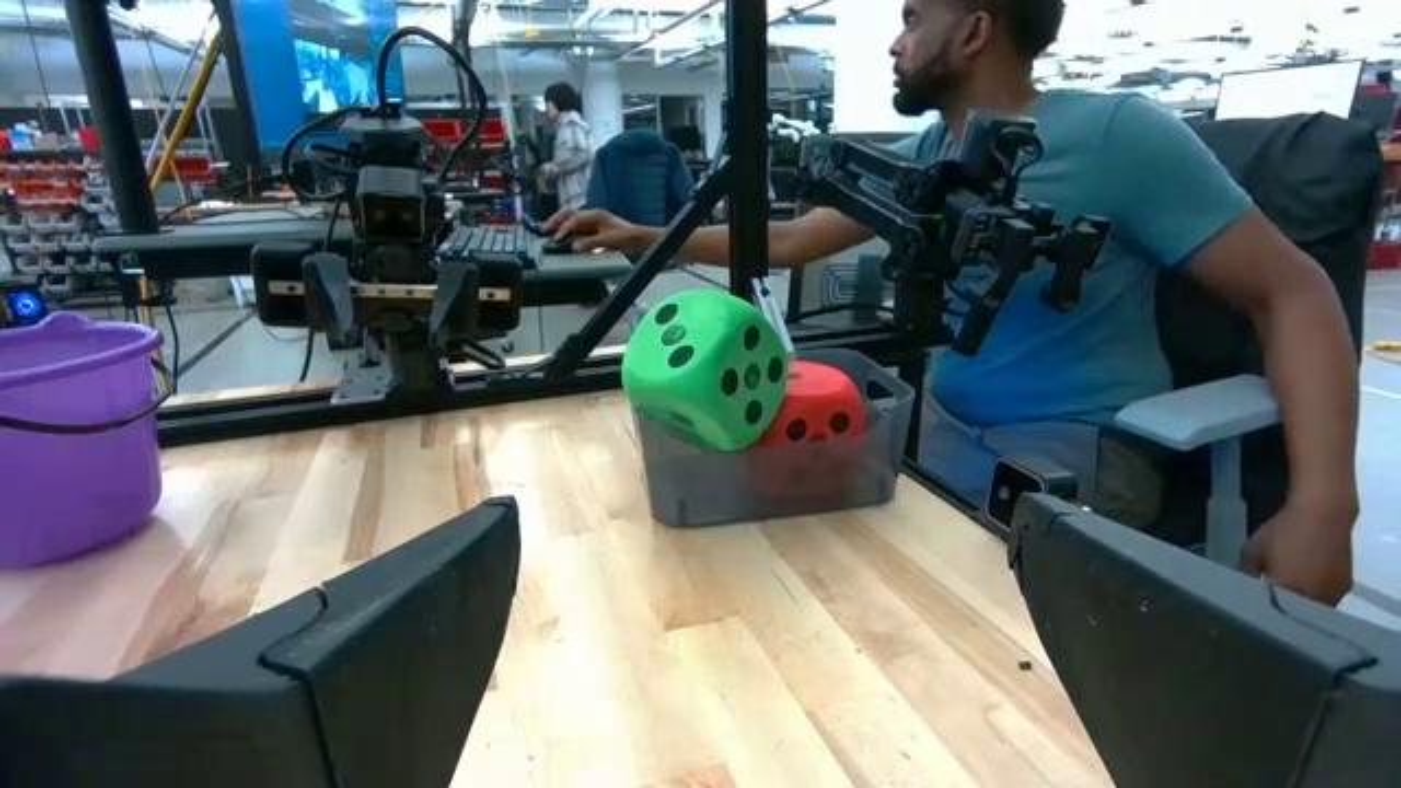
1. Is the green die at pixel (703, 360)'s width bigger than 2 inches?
Yep.
